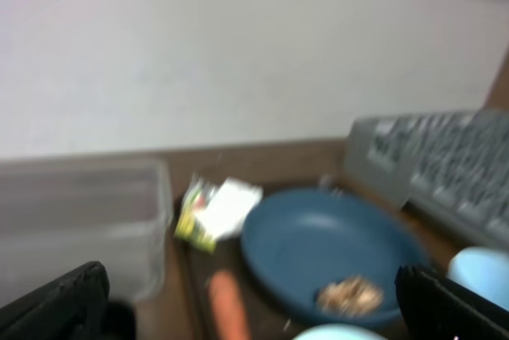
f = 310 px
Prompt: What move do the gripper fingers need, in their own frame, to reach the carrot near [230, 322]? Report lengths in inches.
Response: left 0.8, then down 6.5, then forward 4.3

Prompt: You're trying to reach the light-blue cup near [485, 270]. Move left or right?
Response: right

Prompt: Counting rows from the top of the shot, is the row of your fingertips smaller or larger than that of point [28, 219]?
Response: larger

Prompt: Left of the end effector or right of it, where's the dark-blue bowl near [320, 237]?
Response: right

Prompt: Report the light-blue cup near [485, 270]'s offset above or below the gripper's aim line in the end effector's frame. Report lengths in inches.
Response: down 5.5

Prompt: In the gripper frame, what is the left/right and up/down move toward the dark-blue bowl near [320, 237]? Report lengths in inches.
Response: right 3.5, then down 7.6

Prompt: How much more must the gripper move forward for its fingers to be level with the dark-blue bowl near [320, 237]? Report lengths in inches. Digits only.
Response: 10.3

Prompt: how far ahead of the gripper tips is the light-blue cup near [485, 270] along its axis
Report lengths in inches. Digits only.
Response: 5.7

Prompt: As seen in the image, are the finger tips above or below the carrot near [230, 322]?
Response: above

